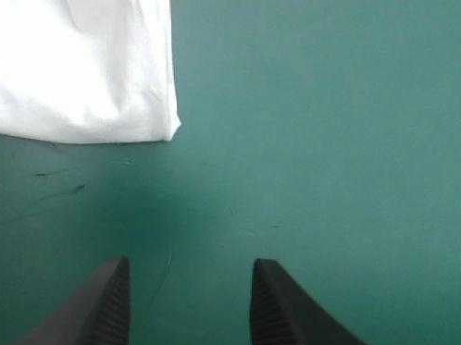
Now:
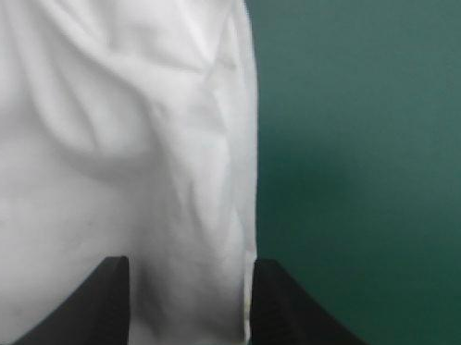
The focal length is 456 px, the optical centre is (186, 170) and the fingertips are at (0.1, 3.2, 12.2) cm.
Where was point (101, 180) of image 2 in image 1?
[86, 32]
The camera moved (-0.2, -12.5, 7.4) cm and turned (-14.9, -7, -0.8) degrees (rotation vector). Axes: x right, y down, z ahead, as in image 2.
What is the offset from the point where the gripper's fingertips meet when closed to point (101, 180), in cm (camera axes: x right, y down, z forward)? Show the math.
Match in image 1: (86, 32)
Lens distortion: small
Without the rotation = (86, 32) rotated by (14.9, 7, 0.8) degrees = (138, -109)
Parallax in y = -109 − 180 = -289 px
Pixels from centre = -109 − 170 = -279 px
Depth = (focal length × move down − pixels from centre × move ahead) ÷ parallax = (456 × (-12.5) − (-279) × 7.4) ÷ (-289) = (-5700 − (-2064.6)) ÷ (-289) = -3635.4 ÷ (-289) = 12.6 cm
Right of the camera = (x − centre x) × depth ÷ focal length = (101 − 186) × 12.6 ÷ 456 = -2.3 cm
Down from the camera = (y − centre y) × depth ÷ focal length = (180 − 170) × 12.6 ÷ 456 = 0.3 cm
From the fingertips = (right, down, depth) − fingertips = (-2.3, 0.3, 12.6) − (0.1, 3.2, 12.2) = (-2.4, -2.9, 0.4) cm
Between the fingers? no
